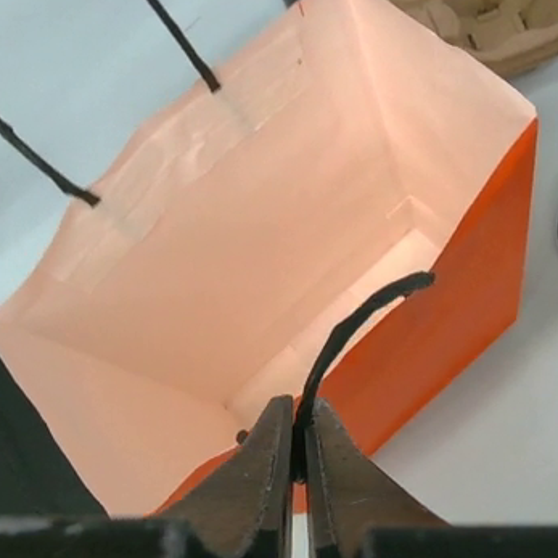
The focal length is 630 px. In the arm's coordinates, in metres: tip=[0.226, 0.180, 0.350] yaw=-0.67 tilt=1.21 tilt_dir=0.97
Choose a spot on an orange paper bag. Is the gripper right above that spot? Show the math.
Orange paper bag: pixel (356, 156)
Going straight down, the gripper lands at: (389, 495)
Error right in the picture ≈ 0.002 m
Error up in the picture ≈ 0.161 m
Picture right, in the arm's axes = (cos(yaw), sin(yaw)) = (cos(-0.67), sin(-0.67)) = (0.784, -0.621)
Picture up, in the arm's axes = (-sin(yaw), cos(yaw)) = (0.621, 0.784)
Move = error right · picture right + error up · picture up = 0.002 · (0.784, -0.621) + 0.161 · (0.621, 0.784) = (0.102, 0.125) m
Goal = tip + move = (0.226, 0.180) + (0.102, 0.125) = (0.328, 0.305) m
Length of the move = √(0.102² + 0.125²) = 0.161 m
Lined up (within 0.02 m)? 0.161 ≥ 0.02, so no
